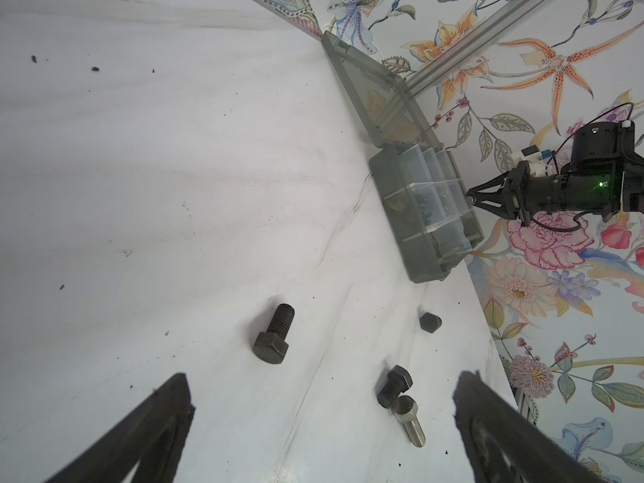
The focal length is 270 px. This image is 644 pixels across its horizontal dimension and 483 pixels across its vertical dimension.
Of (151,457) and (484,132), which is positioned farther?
(484,132)

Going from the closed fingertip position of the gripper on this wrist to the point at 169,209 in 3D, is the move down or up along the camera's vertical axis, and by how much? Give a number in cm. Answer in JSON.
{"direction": "up", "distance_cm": 7.0}

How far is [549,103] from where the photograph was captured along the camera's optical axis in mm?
538

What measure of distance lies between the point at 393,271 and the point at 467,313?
0.249 metres

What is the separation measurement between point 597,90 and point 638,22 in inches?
4.00

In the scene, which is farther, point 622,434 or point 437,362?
point 622,434

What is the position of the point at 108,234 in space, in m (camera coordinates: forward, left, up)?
(0.164, 0.128, 0.004)

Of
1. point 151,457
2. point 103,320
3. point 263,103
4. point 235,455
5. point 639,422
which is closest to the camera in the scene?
point 151,457

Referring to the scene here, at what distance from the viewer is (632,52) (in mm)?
460

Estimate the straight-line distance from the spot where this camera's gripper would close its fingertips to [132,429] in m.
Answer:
0.055

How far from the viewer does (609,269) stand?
0.515 metres

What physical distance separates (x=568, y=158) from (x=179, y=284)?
70.8 cm

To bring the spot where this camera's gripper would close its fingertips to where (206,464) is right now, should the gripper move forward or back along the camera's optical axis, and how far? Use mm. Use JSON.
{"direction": "forward", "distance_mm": 72}

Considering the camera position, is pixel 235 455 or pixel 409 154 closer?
pixel 235 455

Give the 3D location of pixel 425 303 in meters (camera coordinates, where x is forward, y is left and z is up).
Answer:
(0.419, -0.160, -0.089)

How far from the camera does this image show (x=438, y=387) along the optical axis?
1.230 ft

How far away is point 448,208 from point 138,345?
1.462 ft

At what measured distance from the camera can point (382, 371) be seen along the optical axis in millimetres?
304

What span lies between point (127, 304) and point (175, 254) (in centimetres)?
3.9

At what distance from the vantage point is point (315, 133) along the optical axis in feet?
1.129

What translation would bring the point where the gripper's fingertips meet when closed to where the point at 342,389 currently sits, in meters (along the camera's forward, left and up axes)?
(0.162, -0.019, -0.081)

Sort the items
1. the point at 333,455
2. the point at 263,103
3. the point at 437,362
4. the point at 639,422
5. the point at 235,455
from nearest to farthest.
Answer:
the point at 235,455 → the point at 333,455 → the point at 263,103 → the point at 437,362 → the point at 639,422

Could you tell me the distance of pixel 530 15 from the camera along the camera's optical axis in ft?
1.765

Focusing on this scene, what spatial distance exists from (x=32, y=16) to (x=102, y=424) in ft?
0.756

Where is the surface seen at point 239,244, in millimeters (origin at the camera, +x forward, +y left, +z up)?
(223, 68, -2)

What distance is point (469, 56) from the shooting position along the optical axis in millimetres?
607

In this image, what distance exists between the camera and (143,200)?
0.182 meters
